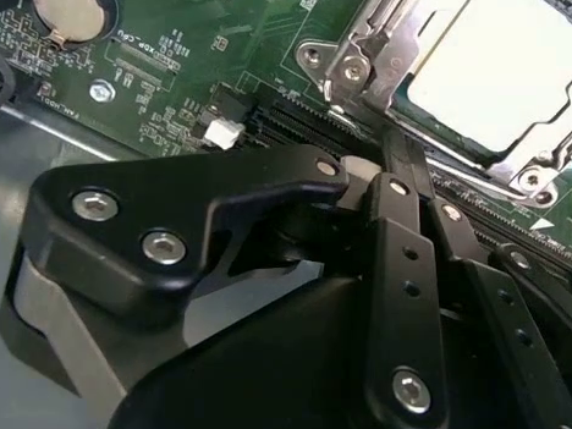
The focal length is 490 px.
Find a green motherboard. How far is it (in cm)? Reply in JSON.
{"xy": [214, 26], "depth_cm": 14.5}
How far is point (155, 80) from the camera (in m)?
0.155
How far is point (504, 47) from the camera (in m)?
0.137
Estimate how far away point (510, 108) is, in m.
0.147
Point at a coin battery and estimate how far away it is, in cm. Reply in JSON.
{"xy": [70, 0], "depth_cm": 13.7}
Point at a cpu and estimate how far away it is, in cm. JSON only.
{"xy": [507, 60], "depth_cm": 13.9}
